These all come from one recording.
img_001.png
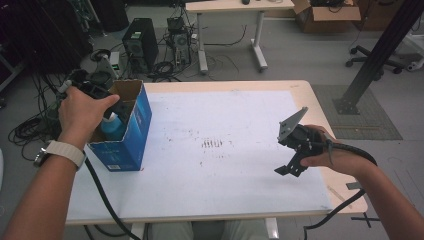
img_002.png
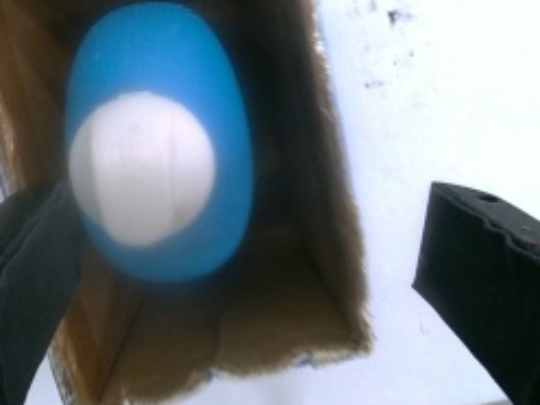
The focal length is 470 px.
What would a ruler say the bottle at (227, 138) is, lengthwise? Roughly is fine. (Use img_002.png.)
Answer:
approx. 8 cm
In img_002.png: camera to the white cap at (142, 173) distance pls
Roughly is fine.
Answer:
approx. 10 cm
